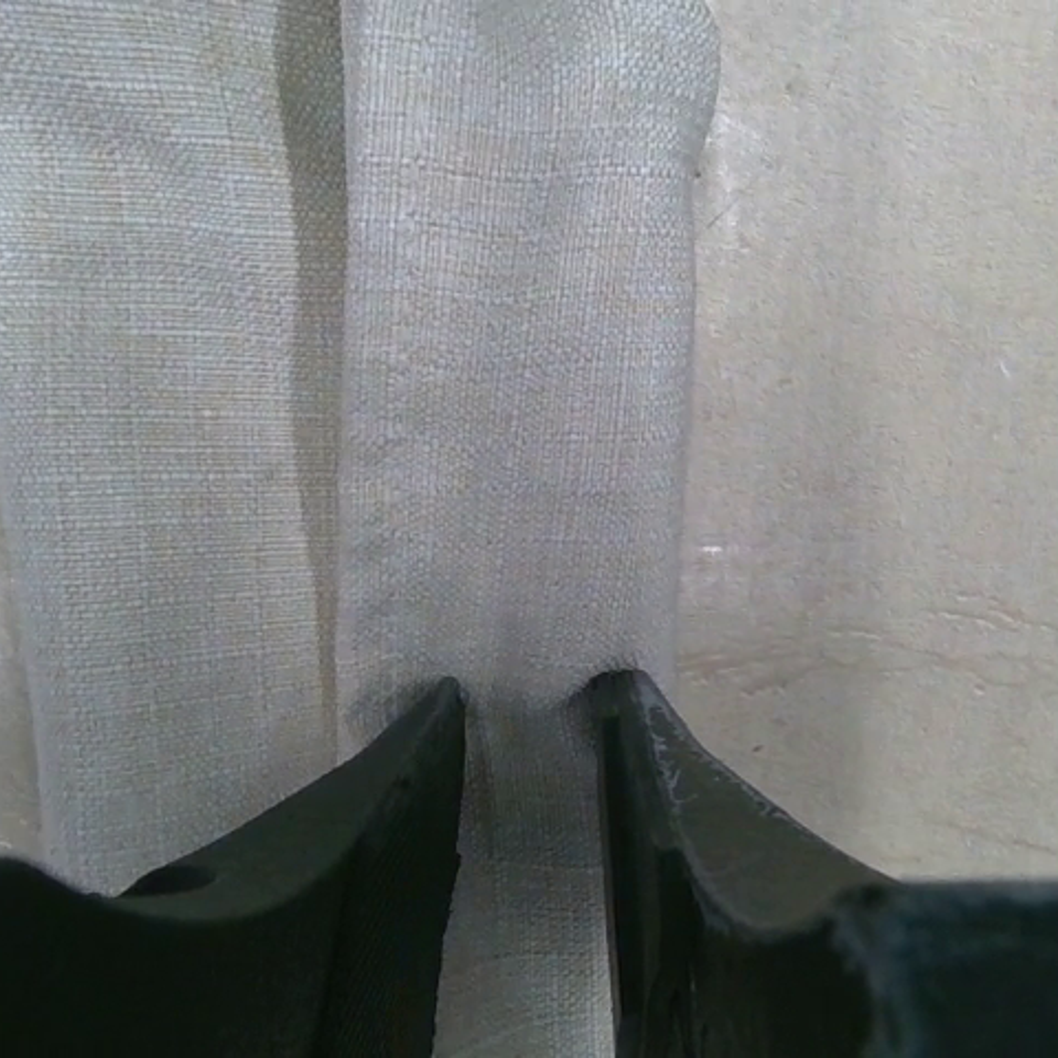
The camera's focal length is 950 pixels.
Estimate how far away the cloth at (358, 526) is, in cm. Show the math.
True size: about 9.8 cm
Edges: (5, 526), (677, 526)
Apparent size = 677 - 5 = 672 px
Distance = focal length * true size / apparent size = 950 * 9.8 / 672 = 13.9 cm
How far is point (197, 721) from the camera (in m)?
0.143
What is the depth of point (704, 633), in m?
0.168
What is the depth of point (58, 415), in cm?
13.2
